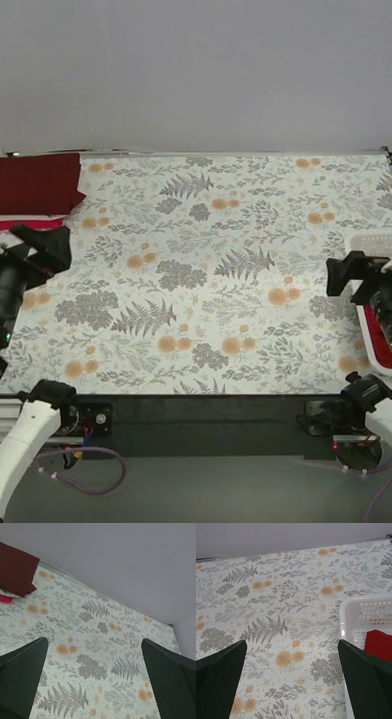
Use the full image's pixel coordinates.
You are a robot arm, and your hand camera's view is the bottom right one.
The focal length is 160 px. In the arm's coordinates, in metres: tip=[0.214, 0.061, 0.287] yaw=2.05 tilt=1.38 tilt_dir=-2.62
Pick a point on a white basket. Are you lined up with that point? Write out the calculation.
White basket: at (379, 606)
Spot straight below the gripper: (314, 686)
Offset right in the image ≈ 0.170 m
Offset up in the image ≈ 0.165 m
Image right, in the arm's axes = (cos(yaw), sin(yaw)) = (cos(2.05), sin(2.05)) = (-0.461, 0.887)
Image up, in the arm's axes = (-sin(yaw), cos(yaw)) = (-0.887, -0.461)
Move = offset right × image right + offset up × image up = 0.170 × (-0.461, 0.887) + 0.165 × (-0.887, -0.461) = (-0.225, 0.075) m
New position = tip + move = (0.214, 0.061) + (-0.225, 0.075) = (-0.011, 0.136) m
Distance to move = √((-0.225)² + 0.075²) = 0.237 m
Lined up (within 0.02 m)? 0.237 ≥ 0.02, so no
